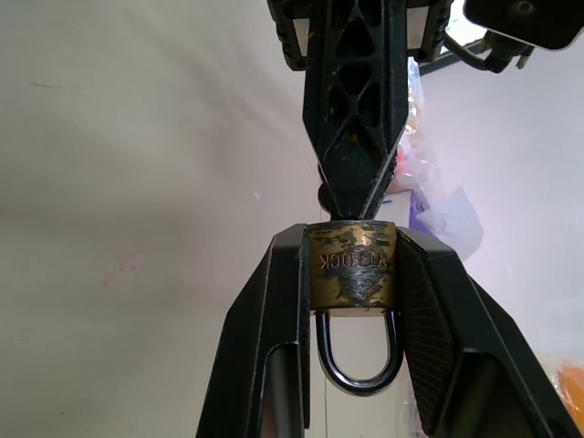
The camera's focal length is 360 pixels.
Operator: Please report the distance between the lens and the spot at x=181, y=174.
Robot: 21.1 centimetres
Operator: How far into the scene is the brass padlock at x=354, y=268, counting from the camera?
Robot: 8.6 centimetres
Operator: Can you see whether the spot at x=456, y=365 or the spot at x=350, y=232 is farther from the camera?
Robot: the spot at x=350, y=232
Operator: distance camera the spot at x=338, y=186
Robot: 9.5 centimetres
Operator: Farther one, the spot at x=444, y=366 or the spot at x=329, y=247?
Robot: the spot at x=329, y=247
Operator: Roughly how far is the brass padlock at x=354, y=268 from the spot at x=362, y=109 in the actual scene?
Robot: 4.2 centimetres
